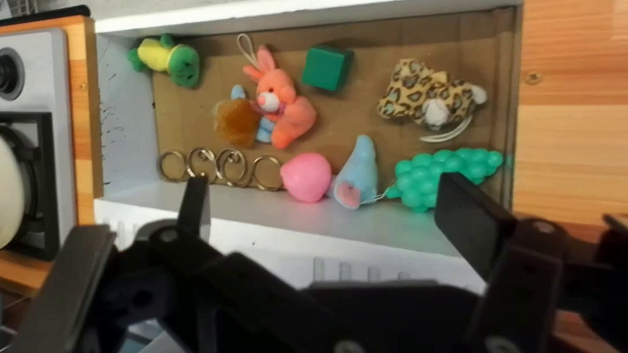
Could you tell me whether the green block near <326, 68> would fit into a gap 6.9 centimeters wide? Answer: yes
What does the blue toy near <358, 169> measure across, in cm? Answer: 3.1 centimeters
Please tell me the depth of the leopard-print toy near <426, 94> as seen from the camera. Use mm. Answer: 311 millimeters
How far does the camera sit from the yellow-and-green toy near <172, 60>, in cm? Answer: 40.2 centimeters
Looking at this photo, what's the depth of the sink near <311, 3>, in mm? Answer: 287 millimeters
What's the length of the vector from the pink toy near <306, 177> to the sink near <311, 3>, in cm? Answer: 14.4 centimeters
